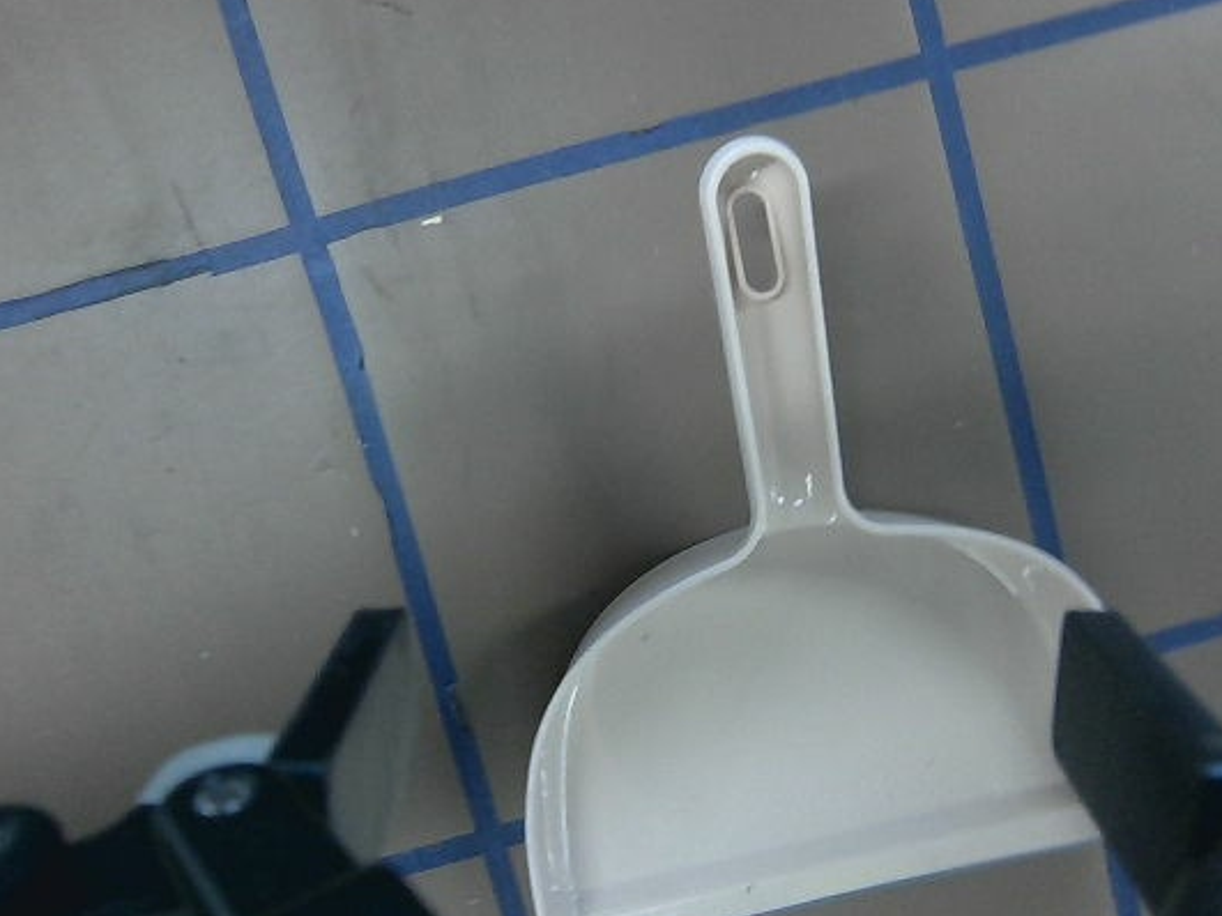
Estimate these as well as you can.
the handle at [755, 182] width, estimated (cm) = 3.6
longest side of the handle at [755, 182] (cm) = 14.6
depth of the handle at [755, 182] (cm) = 39.2
